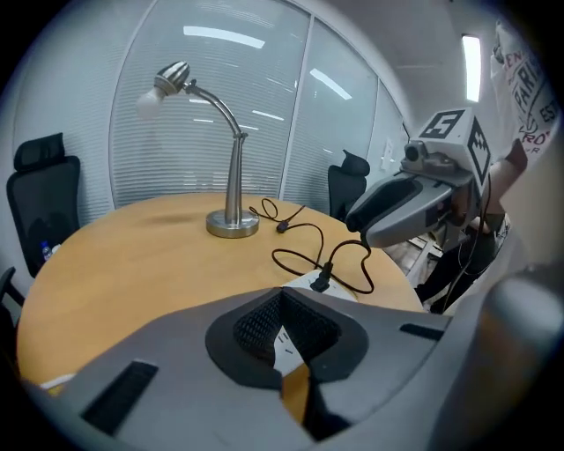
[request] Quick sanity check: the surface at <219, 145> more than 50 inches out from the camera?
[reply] Nope
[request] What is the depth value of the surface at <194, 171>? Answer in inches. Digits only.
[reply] 24.9
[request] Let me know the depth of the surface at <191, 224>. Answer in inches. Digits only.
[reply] 13.3
